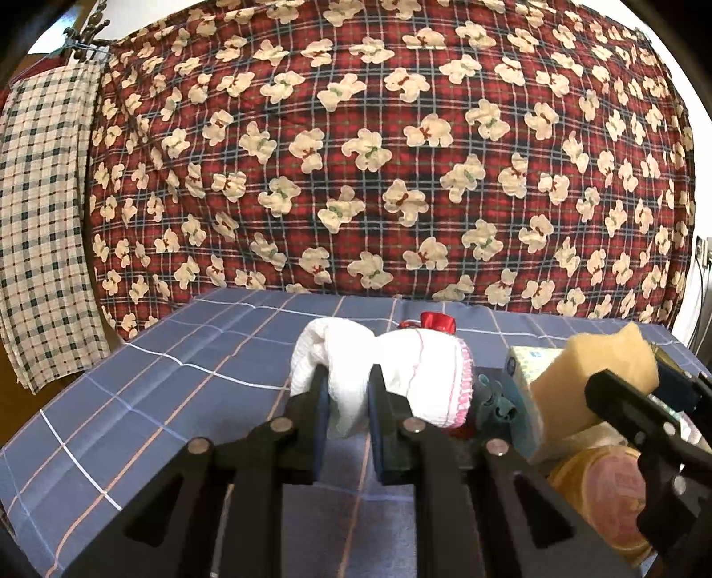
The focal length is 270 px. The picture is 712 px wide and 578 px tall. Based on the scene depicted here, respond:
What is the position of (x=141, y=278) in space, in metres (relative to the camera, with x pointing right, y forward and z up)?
(-0.553, 0.571, 0.070)

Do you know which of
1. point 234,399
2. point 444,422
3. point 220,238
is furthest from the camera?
point 220,238

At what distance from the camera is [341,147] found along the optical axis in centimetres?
38.0

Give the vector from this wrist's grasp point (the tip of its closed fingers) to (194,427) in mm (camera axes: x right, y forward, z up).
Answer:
(-136, 65, -75)

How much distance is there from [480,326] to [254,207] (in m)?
0.431

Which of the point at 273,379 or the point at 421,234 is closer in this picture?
the point at 273,379

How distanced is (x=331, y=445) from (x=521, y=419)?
0.156 metres

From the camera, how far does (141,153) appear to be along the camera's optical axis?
455 mm

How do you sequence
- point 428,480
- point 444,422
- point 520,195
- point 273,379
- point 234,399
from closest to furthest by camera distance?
1. point 428,480
2. point 444,422
3. point 234,399
4. point 273,379
5. point 520,195

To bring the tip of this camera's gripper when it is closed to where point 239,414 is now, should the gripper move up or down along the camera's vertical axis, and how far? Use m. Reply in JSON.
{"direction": "down", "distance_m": 0.066}

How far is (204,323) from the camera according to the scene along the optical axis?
383mm

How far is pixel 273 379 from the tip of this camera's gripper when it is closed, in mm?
168

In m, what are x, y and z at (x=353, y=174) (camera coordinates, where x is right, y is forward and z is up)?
(0.009, 0.393, 0.203)

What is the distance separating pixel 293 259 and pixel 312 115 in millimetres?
260

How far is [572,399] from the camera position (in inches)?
3.45

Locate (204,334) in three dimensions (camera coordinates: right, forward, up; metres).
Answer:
(-0.207, 0.350, -0.044)

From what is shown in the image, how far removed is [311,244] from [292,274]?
0.080 m

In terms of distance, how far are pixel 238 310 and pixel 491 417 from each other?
15.76 inches

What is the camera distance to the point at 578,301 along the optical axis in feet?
1.394

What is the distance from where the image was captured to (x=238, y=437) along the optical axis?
195 mm

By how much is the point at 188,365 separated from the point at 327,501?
0.229 m

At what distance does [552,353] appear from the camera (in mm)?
215

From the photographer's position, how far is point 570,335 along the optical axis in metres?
0.359

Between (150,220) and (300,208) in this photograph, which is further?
(150,220)

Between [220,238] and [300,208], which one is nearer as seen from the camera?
[300,208]

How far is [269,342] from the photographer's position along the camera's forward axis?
343mm

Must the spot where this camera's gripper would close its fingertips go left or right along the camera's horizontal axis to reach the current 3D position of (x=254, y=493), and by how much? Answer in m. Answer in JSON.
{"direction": "left", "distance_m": 0.022}
